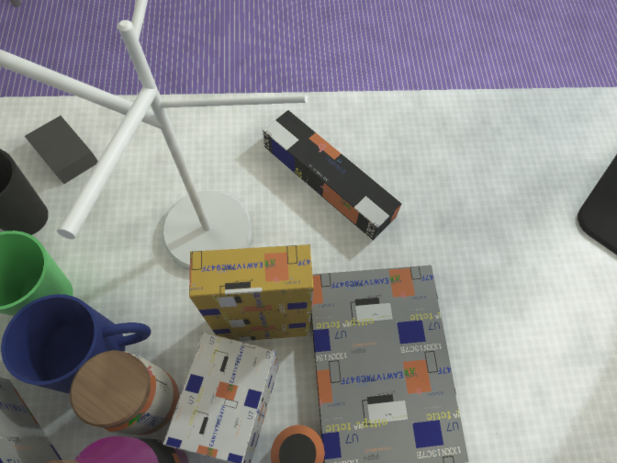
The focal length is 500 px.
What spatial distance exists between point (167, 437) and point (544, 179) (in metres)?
0.532

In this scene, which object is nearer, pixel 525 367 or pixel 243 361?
pixel 243 361

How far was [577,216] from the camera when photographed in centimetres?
61.6

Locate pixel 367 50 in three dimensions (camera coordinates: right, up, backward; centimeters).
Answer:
(20.2, 61.4, -168.5)

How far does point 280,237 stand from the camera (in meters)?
0.597

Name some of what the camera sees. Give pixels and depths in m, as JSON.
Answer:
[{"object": "box", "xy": [223, 400], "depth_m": 0.433}, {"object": "book", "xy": [384, 368], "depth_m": 0.513}]

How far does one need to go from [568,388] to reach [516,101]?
0.388 metres

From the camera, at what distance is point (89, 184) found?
0.309m

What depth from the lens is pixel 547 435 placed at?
511 millimetres

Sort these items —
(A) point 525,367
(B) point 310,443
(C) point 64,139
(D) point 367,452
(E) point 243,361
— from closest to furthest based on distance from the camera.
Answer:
(B) point 310,443 < (E) point 243,361 < (D) point 367,452 < (A) point 525,367 < (C) point 64,139

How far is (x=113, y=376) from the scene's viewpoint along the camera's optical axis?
41.9 cm

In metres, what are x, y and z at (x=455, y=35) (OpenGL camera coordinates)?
(0.518, 0.688, -1.724)

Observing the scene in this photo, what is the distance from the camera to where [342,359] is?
1.694ft

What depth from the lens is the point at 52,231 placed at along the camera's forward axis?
0.594 meters

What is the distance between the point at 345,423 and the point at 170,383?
0.174 m

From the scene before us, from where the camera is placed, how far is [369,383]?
50.7 centimetres

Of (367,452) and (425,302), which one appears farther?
(425,302)

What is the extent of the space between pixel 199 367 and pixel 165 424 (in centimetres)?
10.6
